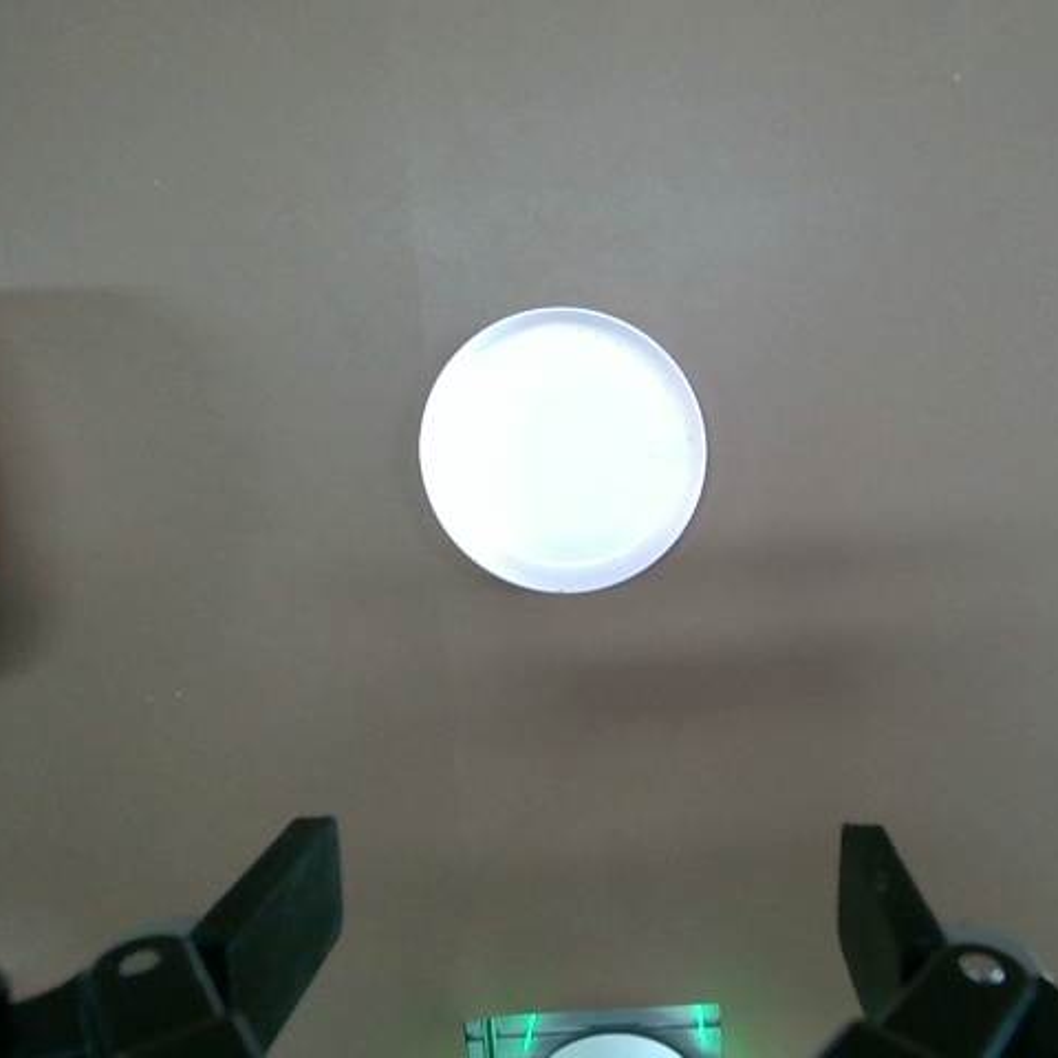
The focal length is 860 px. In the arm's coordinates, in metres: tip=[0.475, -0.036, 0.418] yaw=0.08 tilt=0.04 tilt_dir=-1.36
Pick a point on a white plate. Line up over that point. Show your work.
White plate: at (563, 446)
Spot straight below the gripper: (627, 521)
Error right in the picture: about -0.043 m
Error up in the picture: about 0.052 m
Picture right, in the arm's axes = (cos(yaw), sin(yaw)) = (cos(0.08), sin(0.08)) = (0.997, 0.080)
Picture up, in the arm's axes = (-sin(yaw), cos(yaw)) = (-0.080, 0.997)
Move = error right * picture right + error up * picture up = -0.043 * (0.997, 0.080) + 0.052 * (-0.080, 0.997) = (-0.047, 0.048) m
Goal = tip + move = (0.475, -0.036) + (-0.047, 0.048) = (0.428, 0.012) m
Distance to move = sqrt((-0.047)^2 + 0.048^2) = 0.067 m
Lined up to begin with (within 0.02 m)? 0.067 >= 0.02, so no
